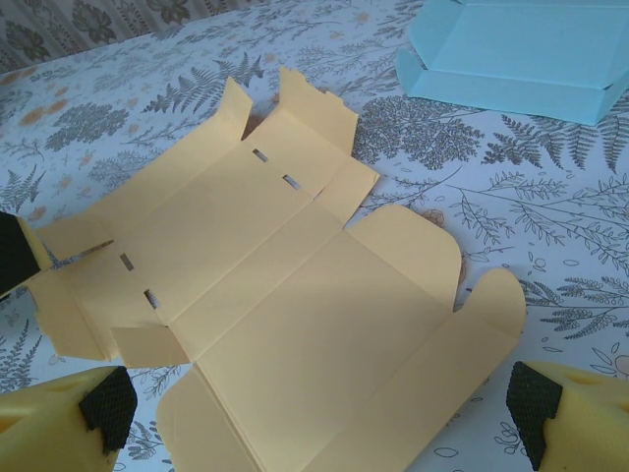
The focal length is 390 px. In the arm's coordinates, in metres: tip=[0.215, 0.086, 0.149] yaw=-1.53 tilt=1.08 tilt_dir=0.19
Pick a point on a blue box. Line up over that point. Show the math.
Blue box: at (521, 49)
Going straight down, the gripper lands at: (392, 448)
Error right in the picture ≈ 0.155 m
Error up in the picture ≈ 0.305 m
Picture right, in the arm's axes = (cos(yaw), sin(yaw)) = (cos(-1.53), sin(-1.53)) = (0.041, -0.999)
Picture up, in the arm's axes = (-sin(yaw), cos(yaw)) = (0.999, 0.041)
Move = error right × picture right + error up × picture up = 0.155 × (0.041, -0.999) + 0.305 × (0.999, 0.041) = (0.311, -0.142) m
New position = tip + move = (0.215, 0.086) + (0.311, -0.142) = (0.526, -0.056) m
Distance to move = √(0.311² + (-0.142)²) = 0.342 m
Already lined up (within 0.02 m)? 0.342 ≥ 0.02, so no
